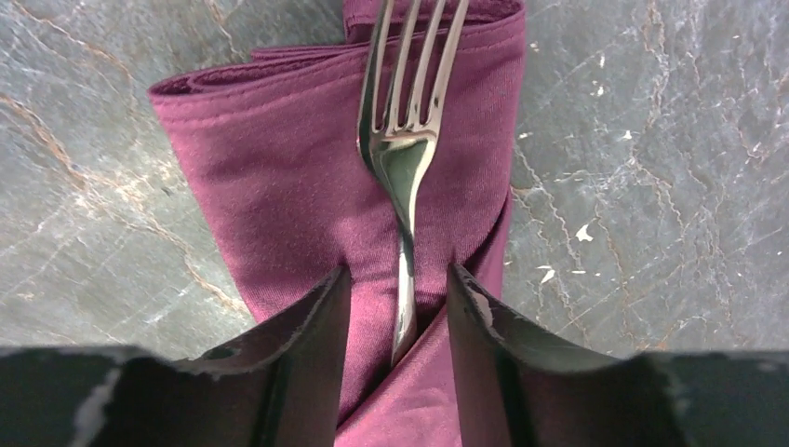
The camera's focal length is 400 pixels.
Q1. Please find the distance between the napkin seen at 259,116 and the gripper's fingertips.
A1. My estimate: 0.07 metres.

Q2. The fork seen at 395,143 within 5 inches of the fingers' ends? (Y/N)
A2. Y

